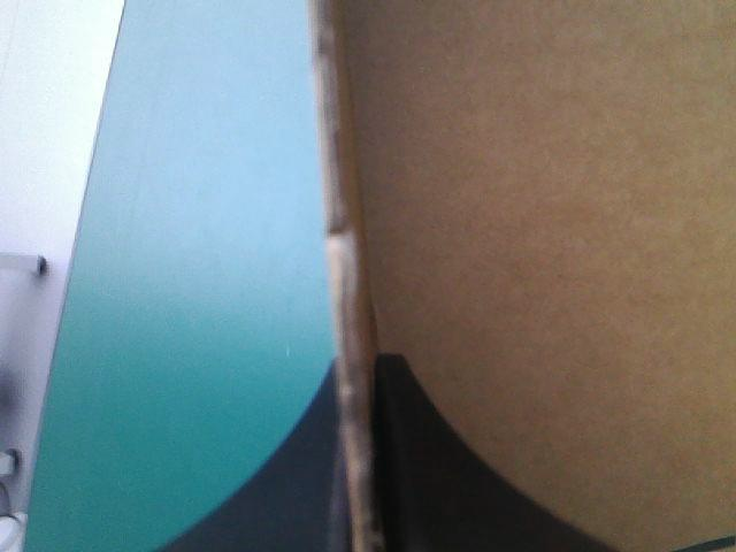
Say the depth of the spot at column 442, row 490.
about 70 mm
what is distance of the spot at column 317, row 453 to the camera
about 81 mm
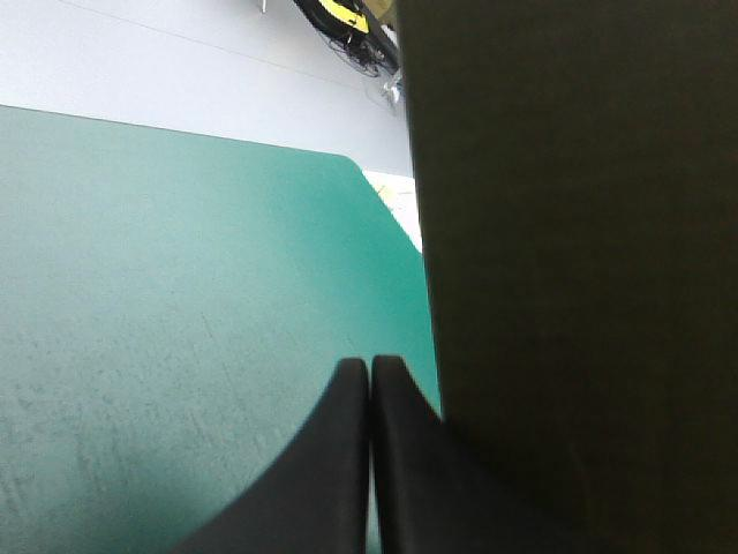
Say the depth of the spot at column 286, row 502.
about 68 mm
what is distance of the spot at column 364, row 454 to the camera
about 93 mm
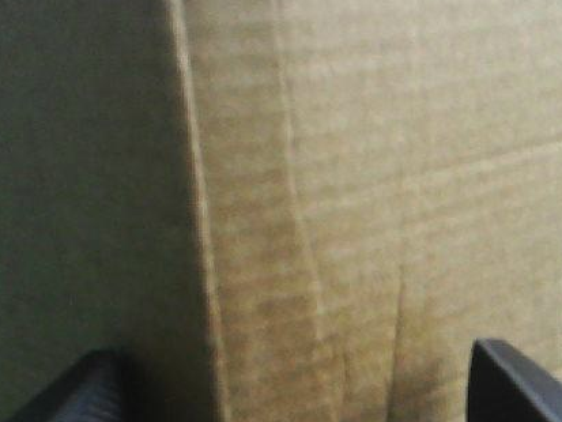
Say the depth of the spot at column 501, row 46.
about 130 mm
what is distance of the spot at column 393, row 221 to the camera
about 120 mm
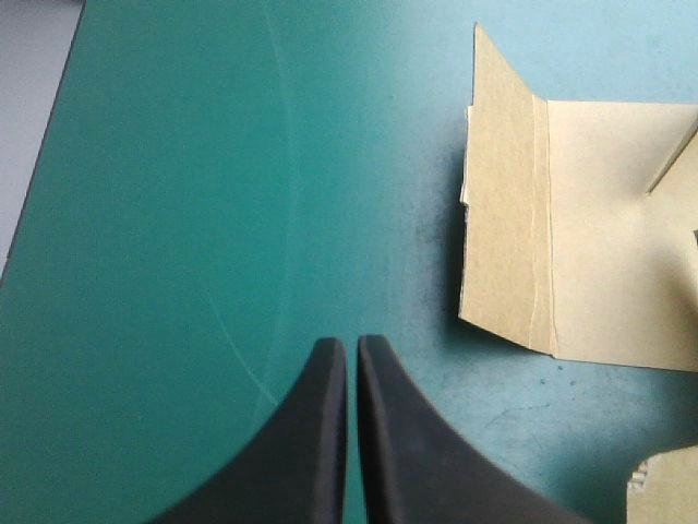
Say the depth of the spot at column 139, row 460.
about 321 mm
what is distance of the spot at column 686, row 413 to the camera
about 303 mm
